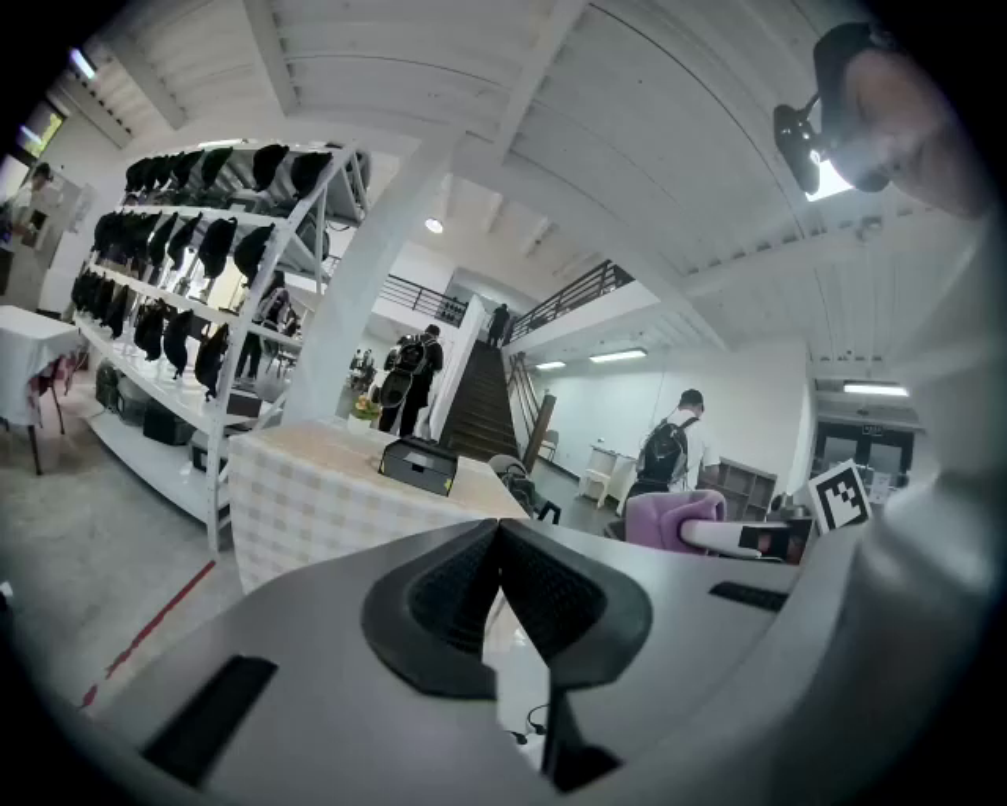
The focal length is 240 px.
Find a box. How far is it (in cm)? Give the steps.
Position in the image: (420, 465)
Edges: (384, 450), (456, 476)
Size in pixels = √((456 - 384)² + (476 - 450)²) = 77 px
True size ≈ 20.2 cm
Distance = focal length × true size / size in pixels = 240 × 20.2 / 77 = 63.0 cm
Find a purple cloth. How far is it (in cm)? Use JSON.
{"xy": [677, 512], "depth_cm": 19.9}
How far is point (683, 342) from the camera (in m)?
2.85
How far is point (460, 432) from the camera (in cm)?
361.5
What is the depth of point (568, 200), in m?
1.48
